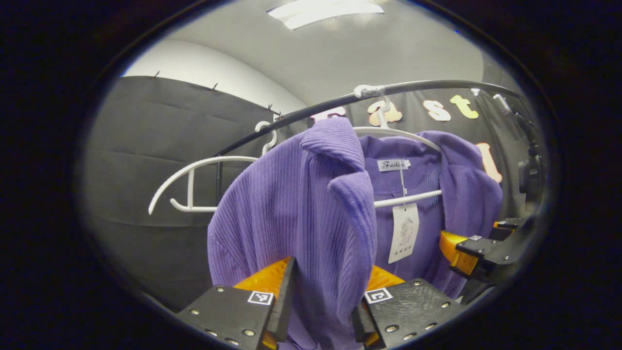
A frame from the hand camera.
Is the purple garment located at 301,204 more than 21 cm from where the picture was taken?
no
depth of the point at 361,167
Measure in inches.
roughly 4.0 in
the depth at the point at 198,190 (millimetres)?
roughly 724 mm
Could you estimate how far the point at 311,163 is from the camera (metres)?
roughly 0.121 m
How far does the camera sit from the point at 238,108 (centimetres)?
roughly 110.7 cm
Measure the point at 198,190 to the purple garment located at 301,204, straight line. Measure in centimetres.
roughly 88.4 cm
